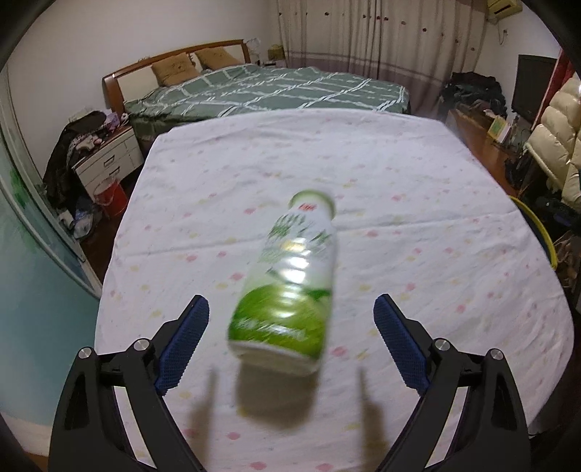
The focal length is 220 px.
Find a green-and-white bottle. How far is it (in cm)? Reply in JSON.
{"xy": [277, 330], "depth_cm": 9.5}
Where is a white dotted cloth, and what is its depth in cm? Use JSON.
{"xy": [430, 233], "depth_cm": 20.3}
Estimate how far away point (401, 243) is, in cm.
19.6
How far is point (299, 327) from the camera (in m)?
0.097
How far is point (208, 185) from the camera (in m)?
0.260
